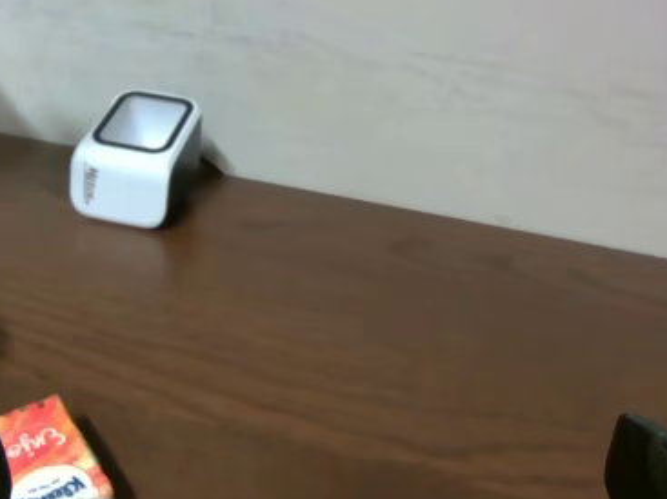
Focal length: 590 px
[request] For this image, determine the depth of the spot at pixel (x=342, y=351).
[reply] Estimated at 39.4 centimeters.
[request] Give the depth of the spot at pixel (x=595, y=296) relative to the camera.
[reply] Approximately 50.9 centimeters.
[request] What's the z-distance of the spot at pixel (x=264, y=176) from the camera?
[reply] Close to 63.5 centimeters.
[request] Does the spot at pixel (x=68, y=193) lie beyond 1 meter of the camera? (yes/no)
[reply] no
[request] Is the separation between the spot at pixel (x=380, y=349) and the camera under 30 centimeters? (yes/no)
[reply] no
